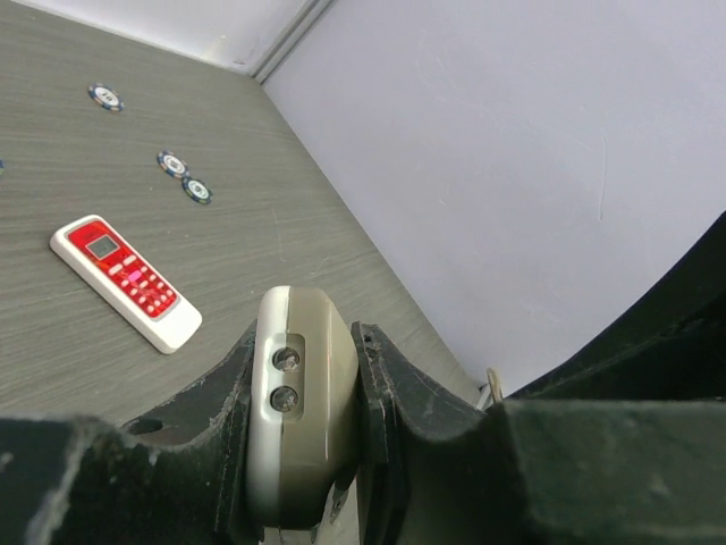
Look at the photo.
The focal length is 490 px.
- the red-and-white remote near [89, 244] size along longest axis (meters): 0.13
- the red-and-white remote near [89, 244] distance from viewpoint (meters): 0.40
